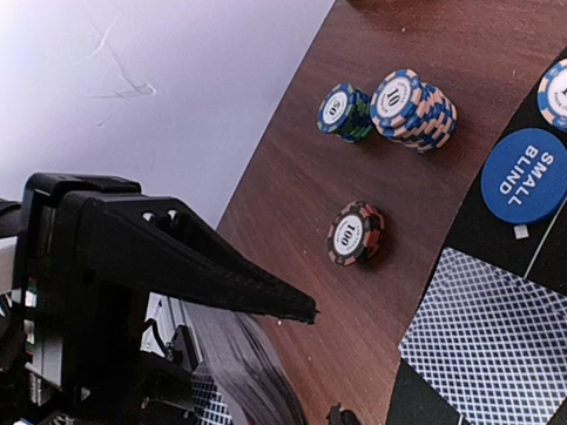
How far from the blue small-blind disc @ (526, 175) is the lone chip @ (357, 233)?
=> 11.1 cm
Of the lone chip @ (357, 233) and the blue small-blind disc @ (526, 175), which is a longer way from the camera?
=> The lone chip
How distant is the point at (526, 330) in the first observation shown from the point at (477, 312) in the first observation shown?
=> 2.8 cm
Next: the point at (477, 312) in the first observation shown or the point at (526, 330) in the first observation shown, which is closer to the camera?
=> The point at (526, 330) in the first observation shown
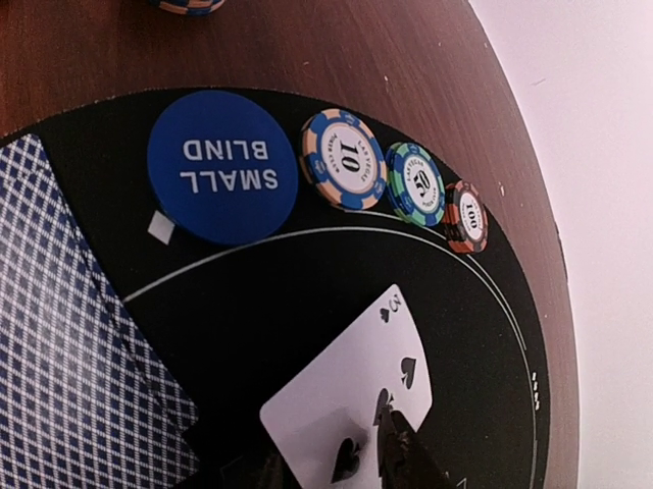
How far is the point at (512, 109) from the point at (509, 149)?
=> 8.7 cm
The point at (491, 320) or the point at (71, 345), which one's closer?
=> The point at (71, 345)
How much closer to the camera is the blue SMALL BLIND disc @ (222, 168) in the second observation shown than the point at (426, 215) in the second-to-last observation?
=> 12.5 cm
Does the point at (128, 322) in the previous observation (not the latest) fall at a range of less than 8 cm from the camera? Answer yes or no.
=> No
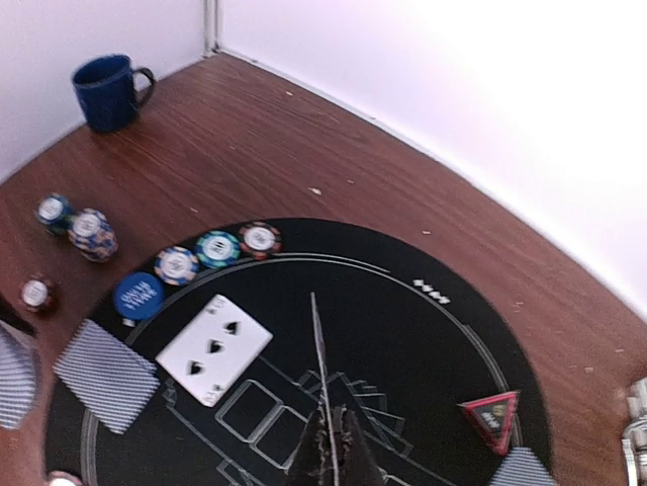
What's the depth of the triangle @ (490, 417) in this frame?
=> 27.0 cm
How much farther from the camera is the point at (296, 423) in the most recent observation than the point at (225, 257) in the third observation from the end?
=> 10.2 cm
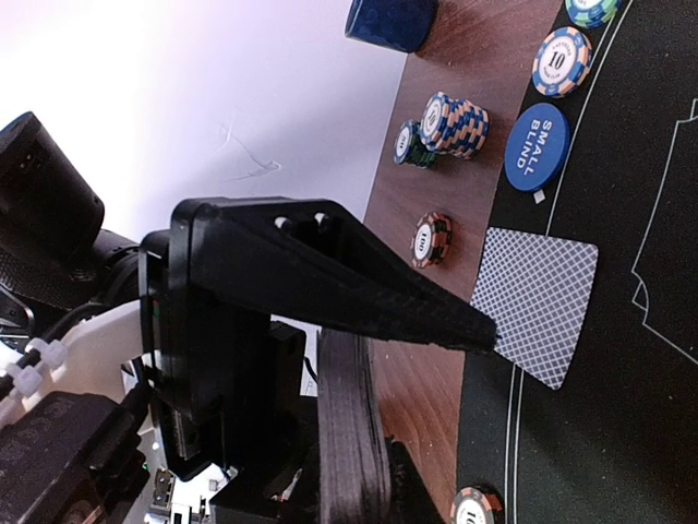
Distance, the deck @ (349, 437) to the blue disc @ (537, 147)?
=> 16.1 cm
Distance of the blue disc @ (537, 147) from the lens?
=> 16.6 cm
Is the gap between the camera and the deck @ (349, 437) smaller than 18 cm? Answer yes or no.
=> Yes
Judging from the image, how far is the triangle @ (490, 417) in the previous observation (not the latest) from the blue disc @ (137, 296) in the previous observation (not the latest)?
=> 35.2 cm
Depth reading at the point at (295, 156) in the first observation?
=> 36.9 cm
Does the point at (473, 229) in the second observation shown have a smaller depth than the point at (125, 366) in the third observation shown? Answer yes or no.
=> Yes
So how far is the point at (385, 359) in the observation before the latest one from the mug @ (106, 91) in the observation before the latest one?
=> 45.8 cm
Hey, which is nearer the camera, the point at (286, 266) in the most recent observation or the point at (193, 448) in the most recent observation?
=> The point at (286, 266) in the most recent observation
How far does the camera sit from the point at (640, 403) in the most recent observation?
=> 9.3 cm
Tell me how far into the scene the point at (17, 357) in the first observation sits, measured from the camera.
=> 7.8 cm
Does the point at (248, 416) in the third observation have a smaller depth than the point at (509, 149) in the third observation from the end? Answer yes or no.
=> Yes
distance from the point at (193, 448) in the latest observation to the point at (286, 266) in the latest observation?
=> 9.2 cm
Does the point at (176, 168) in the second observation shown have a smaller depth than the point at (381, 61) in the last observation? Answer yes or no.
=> Yes
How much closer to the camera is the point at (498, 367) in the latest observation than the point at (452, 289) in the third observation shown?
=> 17.9 cm
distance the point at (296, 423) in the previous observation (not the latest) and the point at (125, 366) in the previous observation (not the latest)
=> 15.5 cm
